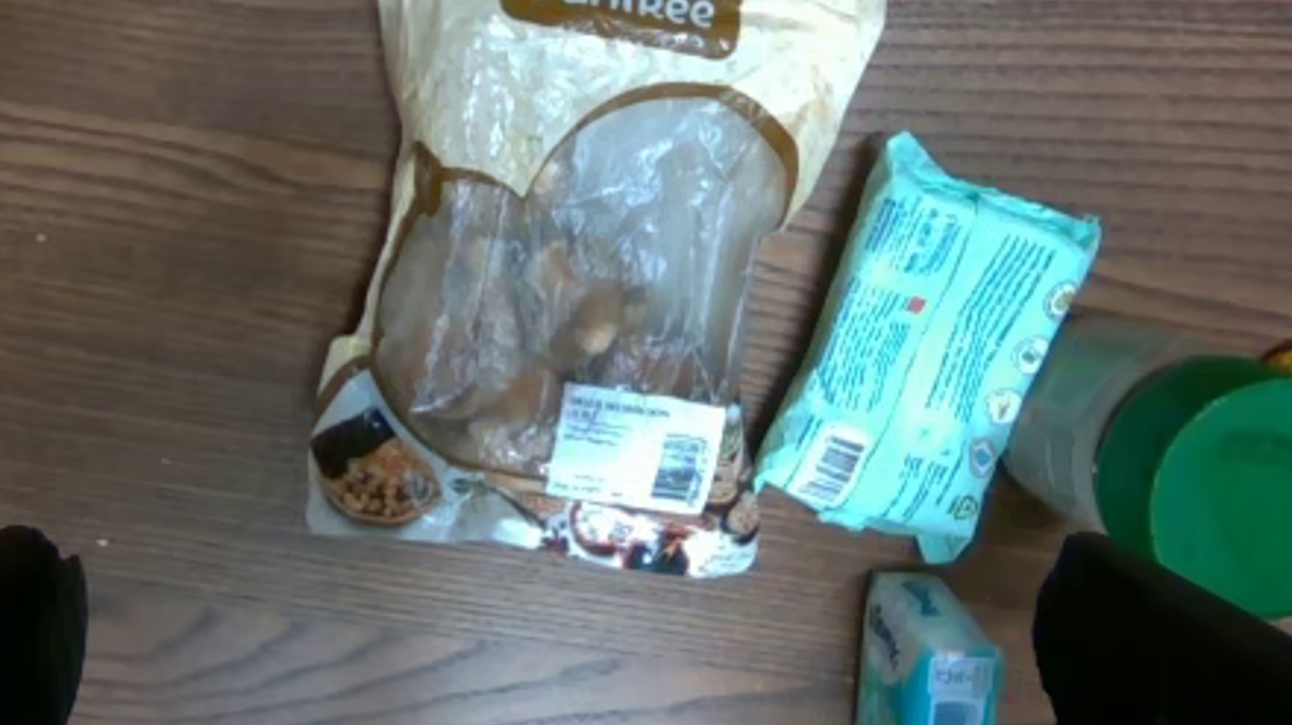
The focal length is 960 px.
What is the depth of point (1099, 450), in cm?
26.4
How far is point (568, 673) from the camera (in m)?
0.334
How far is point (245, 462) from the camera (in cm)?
31.9
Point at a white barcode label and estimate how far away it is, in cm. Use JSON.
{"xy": [638, 441], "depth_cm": 28.5}
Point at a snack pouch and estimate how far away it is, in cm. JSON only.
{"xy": [632, 1], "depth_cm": 27.5}
